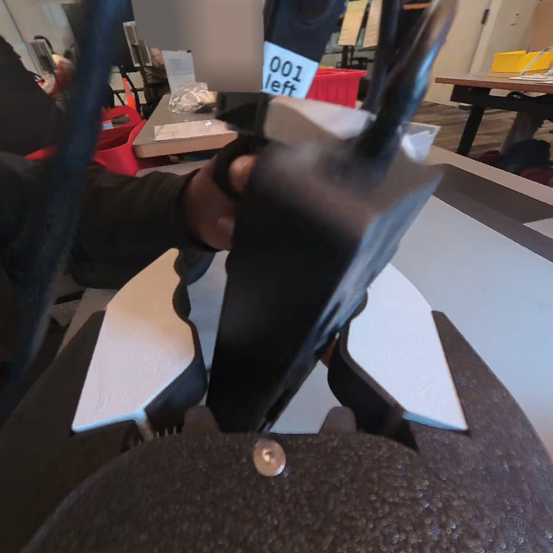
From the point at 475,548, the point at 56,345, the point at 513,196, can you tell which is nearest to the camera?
the point at 475,548

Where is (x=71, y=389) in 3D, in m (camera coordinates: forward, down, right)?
(0.065, 0.027, -0.049)

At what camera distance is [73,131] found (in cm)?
5.4

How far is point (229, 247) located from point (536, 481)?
183 mm

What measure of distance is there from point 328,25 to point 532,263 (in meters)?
0.353

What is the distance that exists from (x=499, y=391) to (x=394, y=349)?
0.023m

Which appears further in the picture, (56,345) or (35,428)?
(56,345)

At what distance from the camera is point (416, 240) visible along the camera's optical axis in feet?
1.267

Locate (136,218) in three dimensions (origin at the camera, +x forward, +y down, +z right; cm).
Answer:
(26.9, -5.8, -14.1)

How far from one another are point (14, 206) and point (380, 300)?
0.372 metres

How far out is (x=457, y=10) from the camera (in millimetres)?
4049

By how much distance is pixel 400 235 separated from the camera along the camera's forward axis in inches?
3.07

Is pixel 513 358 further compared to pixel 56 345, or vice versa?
pixel 56 345

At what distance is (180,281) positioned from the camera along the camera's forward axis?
0.099 m

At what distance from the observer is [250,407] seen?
0.292ft

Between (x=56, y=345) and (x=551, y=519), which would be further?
(x=56, y=345)

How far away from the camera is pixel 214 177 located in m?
0.165

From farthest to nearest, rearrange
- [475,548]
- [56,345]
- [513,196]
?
[513,196]
[56,345]
[475,548]

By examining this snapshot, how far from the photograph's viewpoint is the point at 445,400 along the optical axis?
0.213 ft

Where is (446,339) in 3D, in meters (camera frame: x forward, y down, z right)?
(0.080, 0.018, 0.048)

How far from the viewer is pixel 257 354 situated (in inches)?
2.96

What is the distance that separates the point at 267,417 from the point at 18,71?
1.345 meters

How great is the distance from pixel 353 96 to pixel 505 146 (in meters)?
1.795
